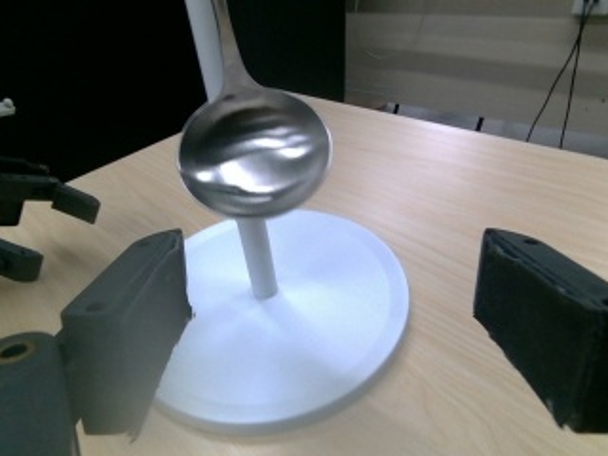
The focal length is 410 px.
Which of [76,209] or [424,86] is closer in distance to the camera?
[76,209]

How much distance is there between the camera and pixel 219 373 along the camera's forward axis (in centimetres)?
25.1

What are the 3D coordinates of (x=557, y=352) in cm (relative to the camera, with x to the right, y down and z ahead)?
(4.5, 2.2, 7.4)

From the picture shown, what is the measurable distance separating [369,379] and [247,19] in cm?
125.4

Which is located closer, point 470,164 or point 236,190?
point 236,190

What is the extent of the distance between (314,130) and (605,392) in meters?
0.143

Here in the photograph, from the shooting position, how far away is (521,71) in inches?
53.46

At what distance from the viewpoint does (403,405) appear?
0.777 feet

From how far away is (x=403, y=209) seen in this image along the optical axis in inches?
15.64

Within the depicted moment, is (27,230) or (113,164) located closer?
(27,230)

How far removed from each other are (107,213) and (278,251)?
0.739 feet

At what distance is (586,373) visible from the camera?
0.069 metres

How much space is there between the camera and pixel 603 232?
343mm

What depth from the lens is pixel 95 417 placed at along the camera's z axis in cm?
6.8

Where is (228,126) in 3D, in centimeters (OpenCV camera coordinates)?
(-3.4, -4.6, 18.6)

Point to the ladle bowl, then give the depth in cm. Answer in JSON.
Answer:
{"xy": [255, 158], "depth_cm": 18.2}

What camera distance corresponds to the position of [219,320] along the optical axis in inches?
11.31

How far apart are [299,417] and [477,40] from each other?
4.968 feet
